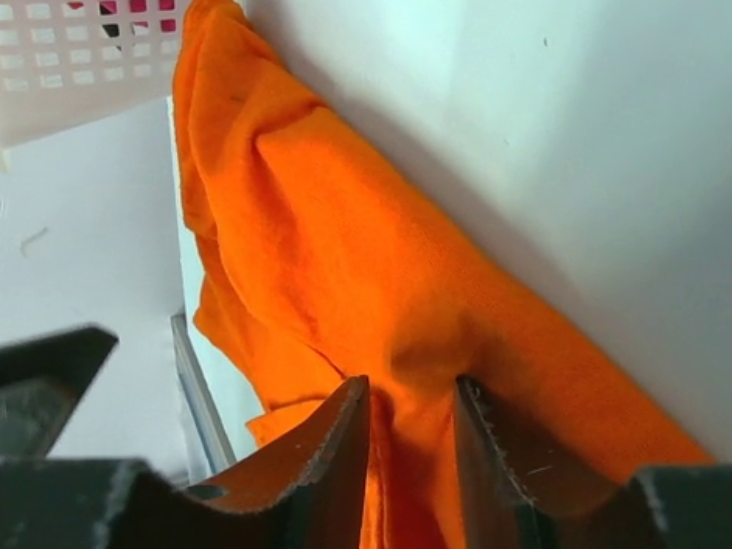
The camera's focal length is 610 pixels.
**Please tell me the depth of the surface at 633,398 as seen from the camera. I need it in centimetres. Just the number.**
11

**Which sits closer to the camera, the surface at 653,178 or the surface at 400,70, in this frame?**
surface at 653,178

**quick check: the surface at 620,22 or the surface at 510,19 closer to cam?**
surface at 620,22

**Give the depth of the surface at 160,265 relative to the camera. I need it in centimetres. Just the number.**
65

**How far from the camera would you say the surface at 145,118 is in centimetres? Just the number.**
55

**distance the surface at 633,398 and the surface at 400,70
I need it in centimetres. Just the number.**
10

